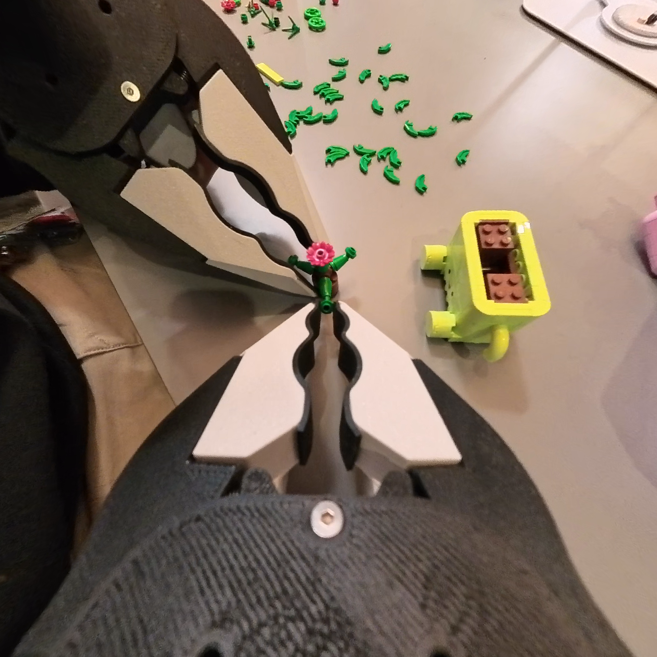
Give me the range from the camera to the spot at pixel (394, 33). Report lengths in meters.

0.298 m

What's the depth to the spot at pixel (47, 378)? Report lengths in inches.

5.8 in

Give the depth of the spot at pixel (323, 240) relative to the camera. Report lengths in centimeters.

15.6 cm

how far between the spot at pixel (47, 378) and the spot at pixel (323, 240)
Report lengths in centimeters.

16.6 cm

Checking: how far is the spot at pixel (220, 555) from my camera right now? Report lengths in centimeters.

4.5 cm

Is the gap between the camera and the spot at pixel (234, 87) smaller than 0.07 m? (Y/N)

N

